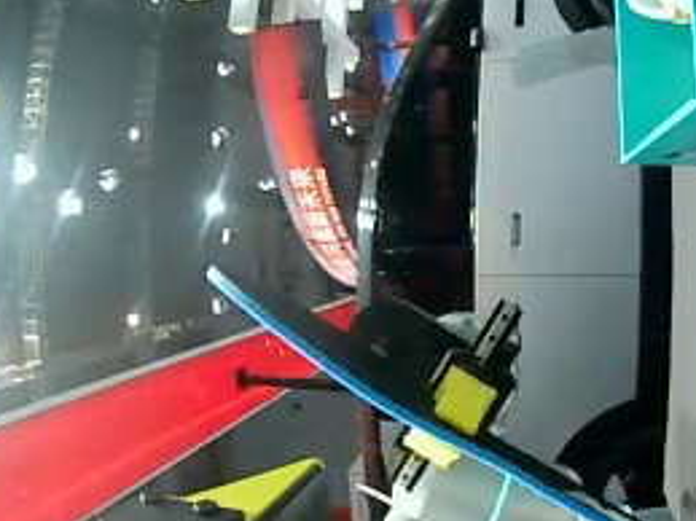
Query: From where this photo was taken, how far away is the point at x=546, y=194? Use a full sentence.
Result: The range from the camera to the point at x=546, y=194 is 2552 millimeters.
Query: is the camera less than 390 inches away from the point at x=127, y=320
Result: Yes
